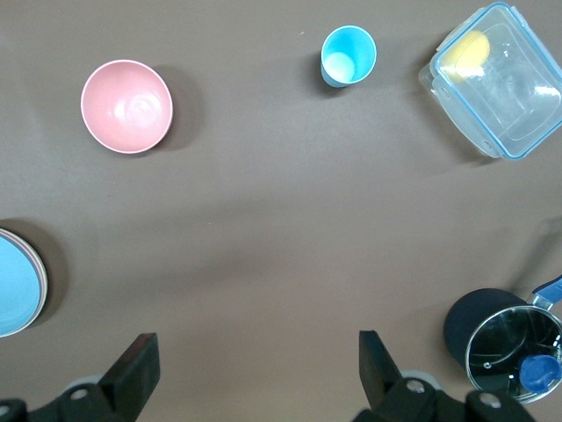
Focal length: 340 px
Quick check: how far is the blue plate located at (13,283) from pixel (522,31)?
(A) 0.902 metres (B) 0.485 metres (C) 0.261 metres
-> A
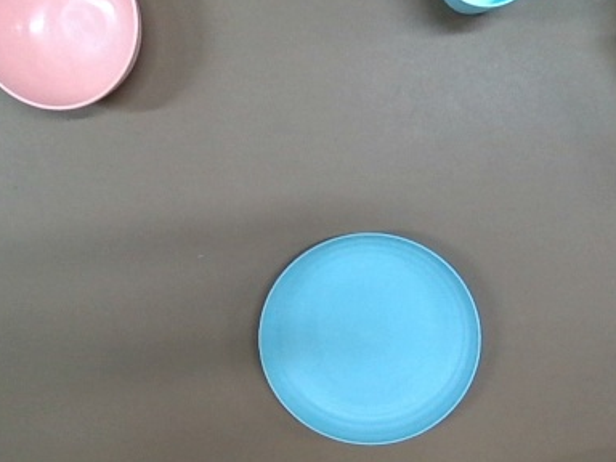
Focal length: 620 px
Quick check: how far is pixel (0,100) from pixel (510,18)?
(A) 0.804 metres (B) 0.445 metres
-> B
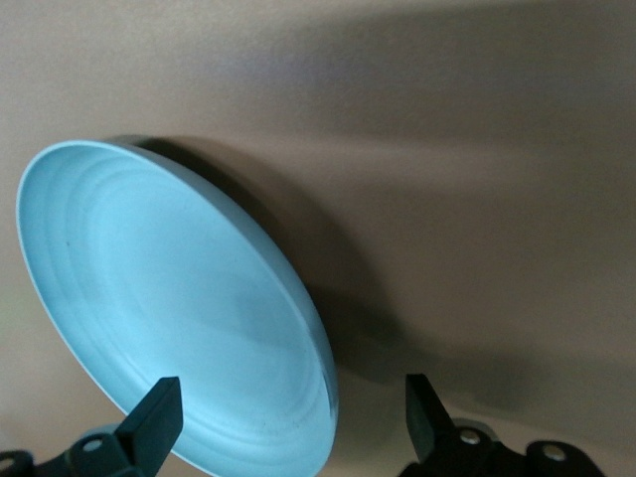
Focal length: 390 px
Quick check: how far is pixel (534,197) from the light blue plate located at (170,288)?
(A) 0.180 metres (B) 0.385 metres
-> A
